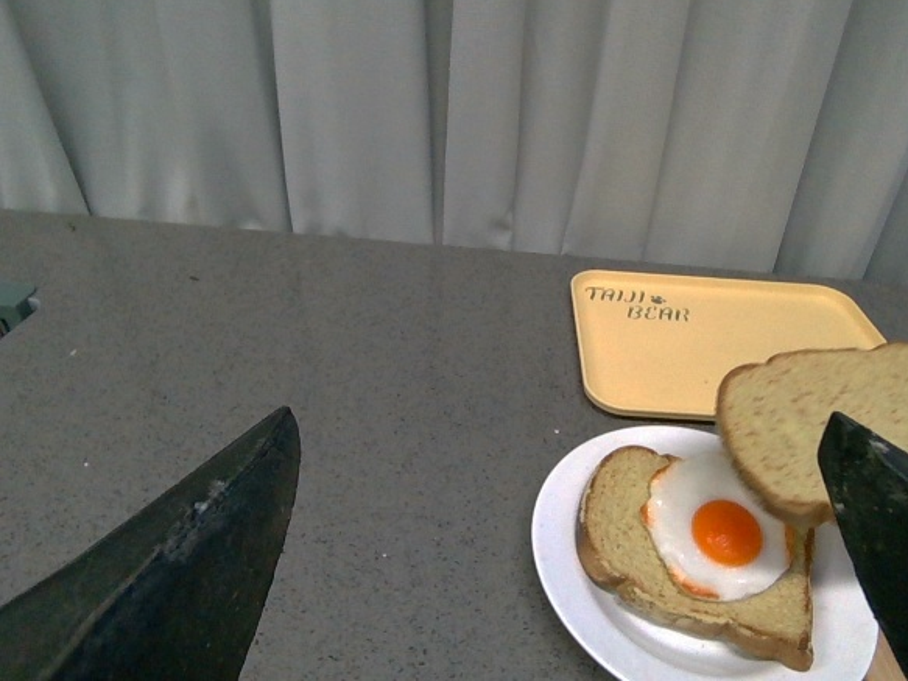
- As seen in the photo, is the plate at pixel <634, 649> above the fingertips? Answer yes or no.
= no
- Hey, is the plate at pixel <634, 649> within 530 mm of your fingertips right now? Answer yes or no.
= yes
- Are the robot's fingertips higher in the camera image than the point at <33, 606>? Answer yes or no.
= yes
